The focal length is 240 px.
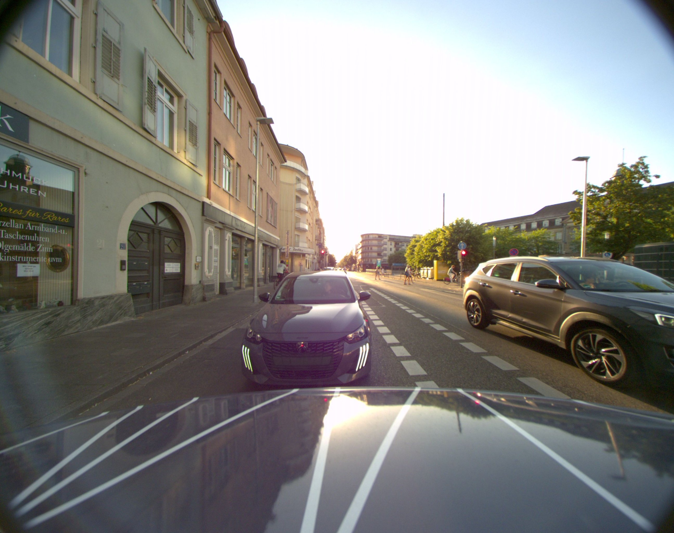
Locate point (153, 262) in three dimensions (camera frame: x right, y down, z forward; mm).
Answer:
(-5485, -198, 7038)

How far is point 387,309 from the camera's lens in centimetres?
907

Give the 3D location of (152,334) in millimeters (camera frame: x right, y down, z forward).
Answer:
(-4203, 1465, 5360)

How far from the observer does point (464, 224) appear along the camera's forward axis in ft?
86.5

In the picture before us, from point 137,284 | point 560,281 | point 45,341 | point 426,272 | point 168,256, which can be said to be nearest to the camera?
point 560,281

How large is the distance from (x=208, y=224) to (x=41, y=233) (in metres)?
4.88

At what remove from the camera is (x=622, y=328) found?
2692 mm

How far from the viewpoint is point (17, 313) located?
469cm

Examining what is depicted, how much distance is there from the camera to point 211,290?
9.59 m

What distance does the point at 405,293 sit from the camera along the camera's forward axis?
45.1ft

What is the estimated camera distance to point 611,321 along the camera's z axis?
2842mm

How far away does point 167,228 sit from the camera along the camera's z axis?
7896mm

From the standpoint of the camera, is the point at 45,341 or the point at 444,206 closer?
the point at 45,341

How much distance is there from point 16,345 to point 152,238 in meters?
3.88

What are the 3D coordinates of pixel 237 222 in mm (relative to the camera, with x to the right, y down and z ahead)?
(-5142, -2378, 12066)

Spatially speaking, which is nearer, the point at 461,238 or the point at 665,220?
the point at 665,220

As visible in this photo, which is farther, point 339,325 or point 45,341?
point 45,341

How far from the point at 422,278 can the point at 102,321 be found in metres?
34.6

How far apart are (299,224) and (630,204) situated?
33251mm

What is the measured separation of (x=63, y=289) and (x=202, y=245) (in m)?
4.52

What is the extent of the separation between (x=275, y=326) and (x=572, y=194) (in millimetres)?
21126

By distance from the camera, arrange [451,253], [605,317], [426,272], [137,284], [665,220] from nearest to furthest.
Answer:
[605,317]
[137,284]
[665,220]
[451,253]
[426,272]

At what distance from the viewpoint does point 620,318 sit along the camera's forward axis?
285 cm
